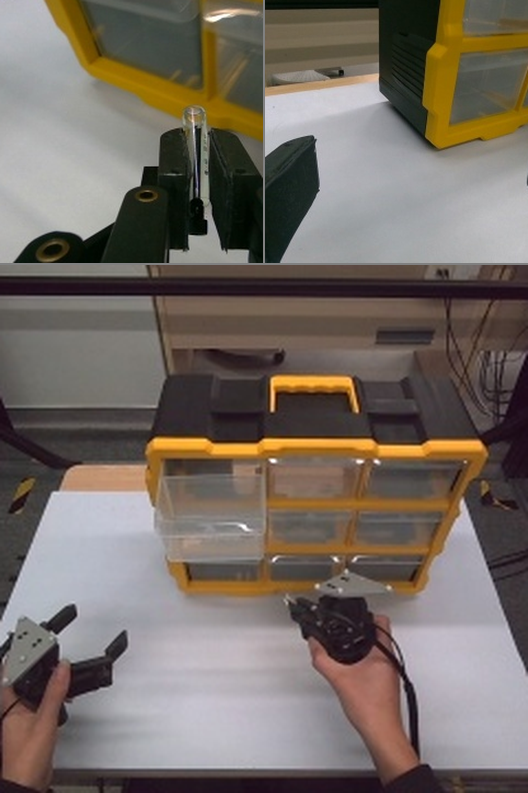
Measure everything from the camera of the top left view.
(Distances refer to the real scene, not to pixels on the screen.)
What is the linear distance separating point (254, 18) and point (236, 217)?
100 millimetres

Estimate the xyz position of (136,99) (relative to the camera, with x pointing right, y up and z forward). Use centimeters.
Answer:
(0.6, 2.9, 25.8)

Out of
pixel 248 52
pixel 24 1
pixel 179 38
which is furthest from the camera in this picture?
pixel 24 1

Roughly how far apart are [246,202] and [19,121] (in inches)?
9.70

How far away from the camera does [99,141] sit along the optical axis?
0.778 ft

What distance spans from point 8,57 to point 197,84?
253 mm

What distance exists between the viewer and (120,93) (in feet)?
0.882

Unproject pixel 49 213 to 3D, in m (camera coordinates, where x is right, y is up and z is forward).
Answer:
(-0.057, -0.059, 0.206)

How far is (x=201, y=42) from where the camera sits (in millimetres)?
172

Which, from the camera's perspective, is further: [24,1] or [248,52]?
[24,1]

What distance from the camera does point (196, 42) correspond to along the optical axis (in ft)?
0.575

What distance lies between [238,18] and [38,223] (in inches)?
7.19

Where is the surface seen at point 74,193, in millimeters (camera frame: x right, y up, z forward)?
(-41, -46, 211)

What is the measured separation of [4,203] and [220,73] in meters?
0.185

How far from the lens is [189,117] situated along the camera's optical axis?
0.311 ft

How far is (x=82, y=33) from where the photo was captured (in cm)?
24.6

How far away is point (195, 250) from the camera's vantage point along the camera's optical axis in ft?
0.536

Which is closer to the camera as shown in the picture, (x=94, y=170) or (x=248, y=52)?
(x=248, y=52)

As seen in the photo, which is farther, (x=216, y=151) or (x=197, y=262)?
(x=197, y=262)

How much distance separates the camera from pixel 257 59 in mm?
155

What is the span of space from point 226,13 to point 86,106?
0.165 m

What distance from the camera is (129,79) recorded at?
242 mm

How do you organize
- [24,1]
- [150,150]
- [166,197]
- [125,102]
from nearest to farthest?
1. [166,197]
2. [150,150]
3. [125,102]
4. [24,1]
